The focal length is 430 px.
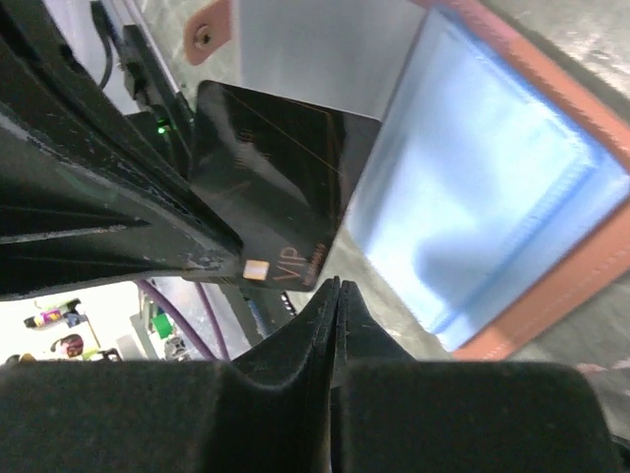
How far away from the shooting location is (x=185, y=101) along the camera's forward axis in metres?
0.338

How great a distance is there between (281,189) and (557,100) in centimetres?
8.6

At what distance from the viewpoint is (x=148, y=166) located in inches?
5.34

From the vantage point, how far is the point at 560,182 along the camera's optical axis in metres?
0.097

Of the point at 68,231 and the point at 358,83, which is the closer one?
the point at 68,231

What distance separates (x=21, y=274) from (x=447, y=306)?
138 millimetres

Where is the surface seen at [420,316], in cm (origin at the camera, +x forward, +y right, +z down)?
(16.1, 4.1, 3.1)

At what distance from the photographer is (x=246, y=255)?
0.164m

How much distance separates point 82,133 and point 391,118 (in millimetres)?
91

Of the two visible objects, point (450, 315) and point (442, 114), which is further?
point (450, 315)

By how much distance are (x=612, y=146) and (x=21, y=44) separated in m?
0.143

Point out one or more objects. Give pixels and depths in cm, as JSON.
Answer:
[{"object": "dark credit card", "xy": [271, 192], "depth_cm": 14.5}]

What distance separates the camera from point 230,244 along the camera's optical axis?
153 mm

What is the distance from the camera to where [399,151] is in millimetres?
142

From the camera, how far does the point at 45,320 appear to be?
2404mm

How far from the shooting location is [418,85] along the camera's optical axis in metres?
0.126

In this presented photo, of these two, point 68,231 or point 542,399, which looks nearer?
point 542,399

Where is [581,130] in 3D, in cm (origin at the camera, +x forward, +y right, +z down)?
(9.1, 6.0, -2.4)
